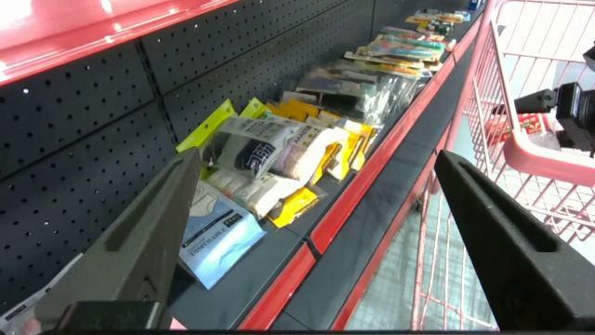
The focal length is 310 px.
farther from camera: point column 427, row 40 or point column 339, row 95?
Point column 427, row 40
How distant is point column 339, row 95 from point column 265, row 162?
0.299 m
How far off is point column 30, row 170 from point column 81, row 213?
0.097 m
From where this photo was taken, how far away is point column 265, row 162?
0.505 m
